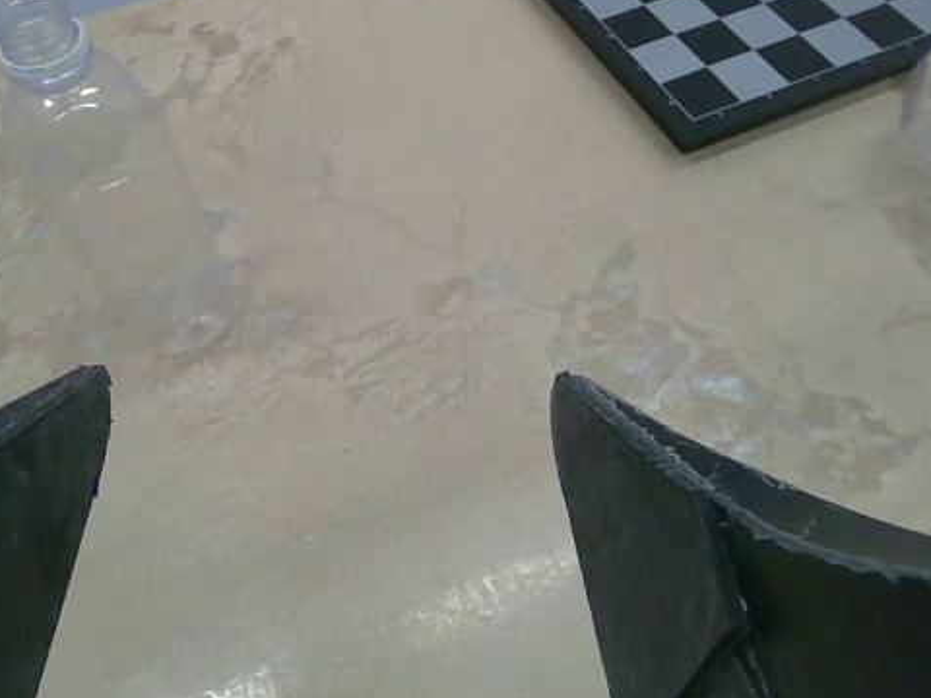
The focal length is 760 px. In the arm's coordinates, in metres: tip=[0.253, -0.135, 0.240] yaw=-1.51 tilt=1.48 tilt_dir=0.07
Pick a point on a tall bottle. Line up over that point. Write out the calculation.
Tall bottle: pixel (90, 138)
Spot straight below the gripper: (400, 623)
Error right in the image ≈ -0.106 m
Error up in the image ≈ 0.144 m
Image right, in the arm's axes = (cos(yaw), sin(yaw)) = (cos(-1.51), sin(-1.51)) = (0.061, -0.998)
Image up, in the arm's axes = (-sin(yaw), cos(yaw)) = (0.998, 0.061)
Move = error right × image right + error up × image up = -0.106 × (0.061, -0.998) + 0.144 × (0.998, 0.061) = (0.137, 0.115) m
Target = tip + move = (0.253, -0.135) + (0.137, 0.115) = (0.390, -0.020) m
Distance to move = √(0.137² + 0.115²) = 0.179 m
Lined up already (within 0.02 m)? 0.179 ≥ 0.02, so no
